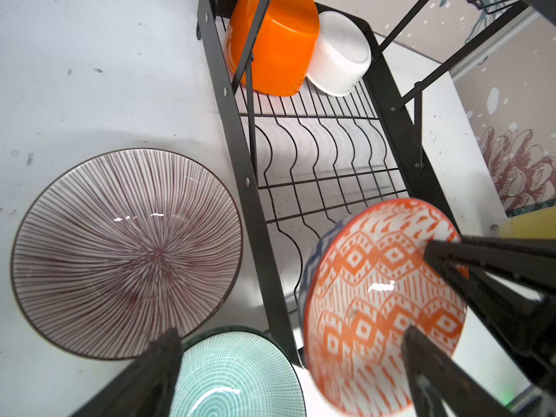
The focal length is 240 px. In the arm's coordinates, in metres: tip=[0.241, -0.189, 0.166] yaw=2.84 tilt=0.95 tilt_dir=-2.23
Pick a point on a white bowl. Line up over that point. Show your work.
White bowl: pixel (341, 55)
Going straight down, the gripper lands at: (232, 326)
Error right in the image ≈ 0.116 m
Error up in the image ≈ 0.307 m
Image right, in the arm's axes = (cos(yaw), sin(yaw)) = (cos(2.84), sin(2.84)) = (-0.955, 0.297)
Image up, in the arm's axes = (-sin(yaw), cos(yaw)) = (-0.297, -0.955)
Move = error right × image right + error up × image up = 0.116 × (-0.955, 0.297) + 0.307 × (-0.297, -0.955) = (-0.202, -0.259) m
New position = tip + move = (0.241, -0.189) + (-0.202, -0.259) = (0.039, -0.448) m
Length of the move = √((-0.202)² + (-0.259)²) = 0.328 m
Already lined up (within 0.02 m)? 0.328 ≥ 0.02, so no
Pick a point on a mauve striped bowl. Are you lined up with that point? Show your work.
Mauve striped bowl: pixel (128, 244)
Going straight down, the gripper lands at: (232, 326)
Error right in the image ≈ -0.077 m
Error up in the image ≈ 0.052 m
Image right, in the arm's axes = (cos(yaw), sin(yaw)) = (cos(2.84), sin(2.84)) = (-0.955, 0.297)
Image up, in the arm's axes = (-sin(yaw), cos(yaw)) = (-0.297, -0.955)
Move = error right × image right + error up × image up = -0.077 × (-0.955, 0.297) + 0.052 × (-0.297, -0.955) = (0.058, -0.073) m
New position = tip + move = (0.241, -0.189) + (0.058, -0.073) = (0.299, -0.262) m
Length of the move = √(0.058² + (-0.073)²) = 0.093 m
Lined up (within 0.02 m)? 0.093 ≥ 0.02, so no
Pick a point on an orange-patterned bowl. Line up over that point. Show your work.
Orange-patterned bowl: pixel (376, 291)
Going straight down, the gripper lands at: (232, 326)
Error right in the image ≈ 0.091 m
Error up in the image ≈ 0.021 m
Image right, in the arm's axes = (cos(yaw), sin(yaw)) = (cos(2.84), sin(2.84)) = (-0.955, 0.297)
Image up, in the arm's axes = (-sin(yaw), cos(yaw)) = (-0.297, -0.955)
Move = error right × image right + error up × image up = 0.091 × (-0.955, 0.297) + 0.021 × (-0.297, -0.955) = (-0.093, 0.007) m
New position = tip + move = (0.241, -0.189) + (-0.093, 0.007) = (0.148, -0.182) m
Length of the move = √((-0.093)² + 0.007²) = 0.093 m
Already lined up (within 0.02 m)? 0.093 ≥ 0.02, so no
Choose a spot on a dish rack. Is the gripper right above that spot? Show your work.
Dish rack: pixel (325, 155)
Going straight down, the gripper lands at: (232, 326)
Error right in the image ≈ 0.128 m
Error up in the image ≈ 0.202 m
Image right, in the arm's axes = (cos(yaw), sin(yaw)) = (cos(2.84), sin(2.84)) = (-0.955, 0.297)
Image up, in the arm's axes = (-sin(yaw), cos(yaw)) = (-0.297, -0.955)
Move = error right × image right + error up × image up = 0.128 × (-0.955, 0.297) + 0.202 × (-0.297, -0.955) = (-0.182, -0.155) m
New position = tip + move = (0.241, -0.189) + (-0.182, -0.155) = (0.059, -0.344) m
Length of the move = √((-0.182)² + (-0.155)²) = 0.239 m
Lined up (within 0.02 m)? 0.239 ≥ 0.02, so no
